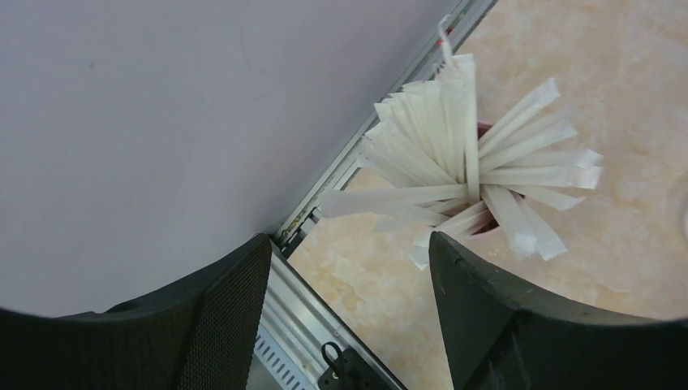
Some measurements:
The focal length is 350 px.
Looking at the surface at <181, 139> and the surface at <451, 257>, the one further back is the surface at <181, 139>.
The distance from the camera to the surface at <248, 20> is 27.6 cm.
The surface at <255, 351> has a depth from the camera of 50.5 cm.
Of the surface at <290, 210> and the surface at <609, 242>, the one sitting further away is the surface at <290, 210>.
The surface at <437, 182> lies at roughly 30.9 cm from the camera.
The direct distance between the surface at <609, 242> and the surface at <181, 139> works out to 45.9 cm.
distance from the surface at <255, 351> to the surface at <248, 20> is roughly 43.4 cm
